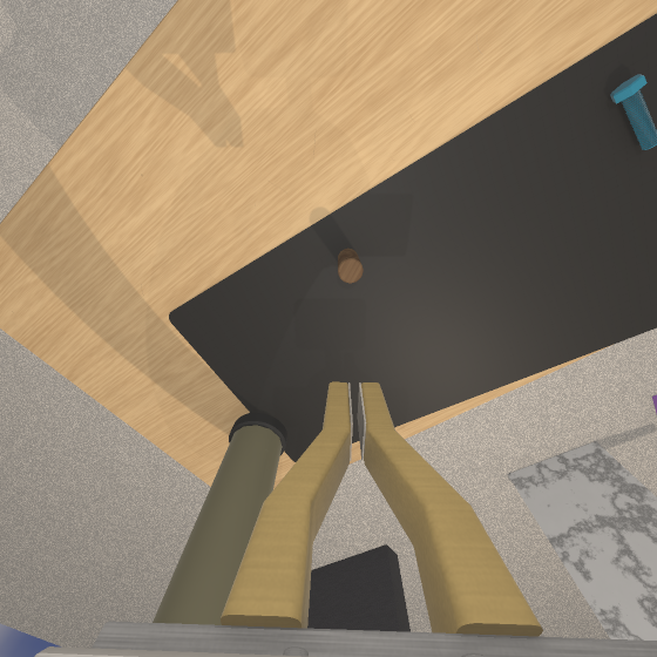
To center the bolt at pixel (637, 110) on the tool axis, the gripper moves 25.8 cm to the right and 16.5 cm up.
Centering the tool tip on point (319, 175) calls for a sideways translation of 2.8 cm to the left.
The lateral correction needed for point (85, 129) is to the left.
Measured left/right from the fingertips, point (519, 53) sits 14.9 cm to the right.
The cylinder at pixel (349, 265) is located 15.3 cm from the end effector's fingertips.
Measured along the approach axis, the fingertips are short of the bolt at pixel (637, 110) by 19.8 cm.
